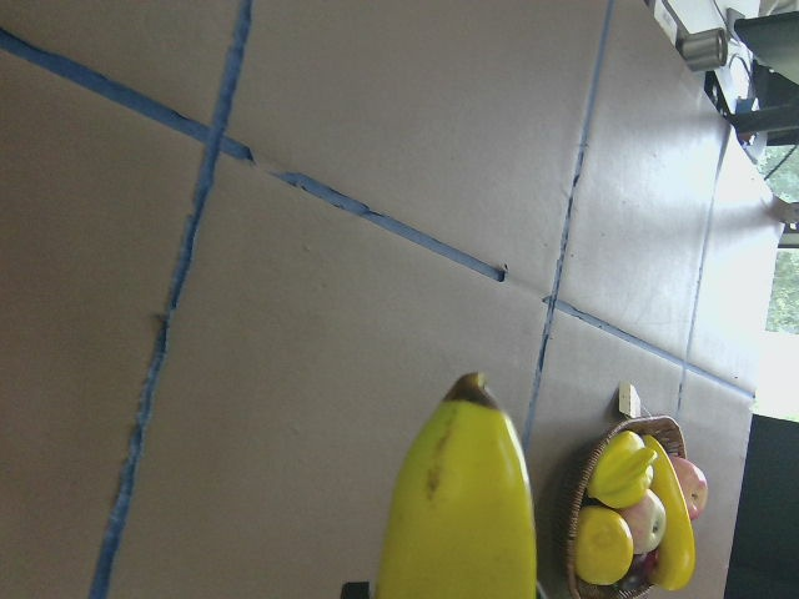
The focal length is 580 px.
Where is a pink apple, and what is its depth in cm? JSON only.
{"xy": [692, 479], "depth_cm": 73.5}
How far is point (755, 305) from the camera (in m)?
1.130
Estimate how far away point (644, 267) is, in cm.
77.1
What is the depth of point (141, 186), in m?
0.320
